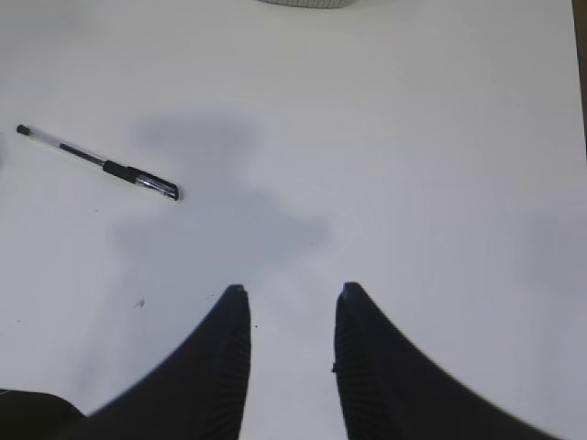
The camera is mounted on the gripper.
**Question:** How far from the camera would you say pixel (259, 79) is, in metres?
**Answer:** 0.426 metres

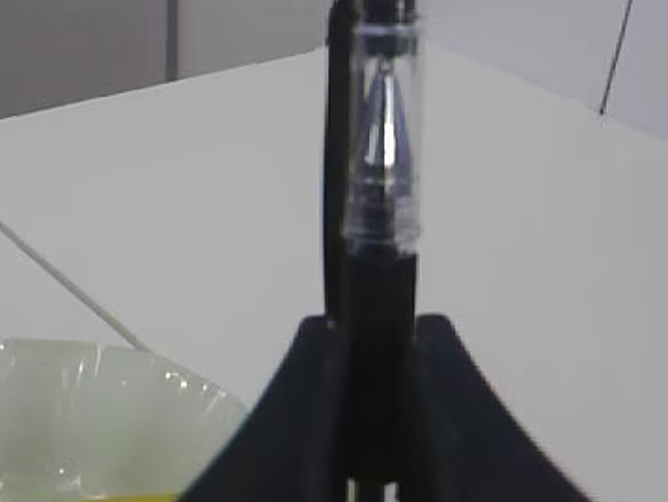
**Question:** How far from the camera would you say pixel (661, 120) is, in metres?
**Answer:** 0.899 metres

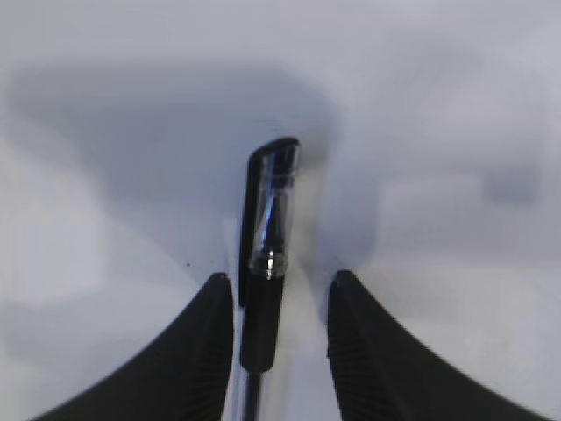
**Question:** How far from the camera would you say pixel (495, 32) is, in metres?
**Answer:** 0.095 metres

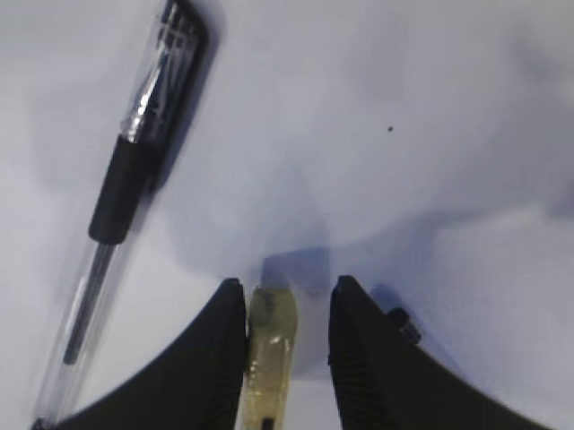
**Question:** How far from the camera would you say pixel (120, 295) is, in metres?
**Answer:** 0.136 metres

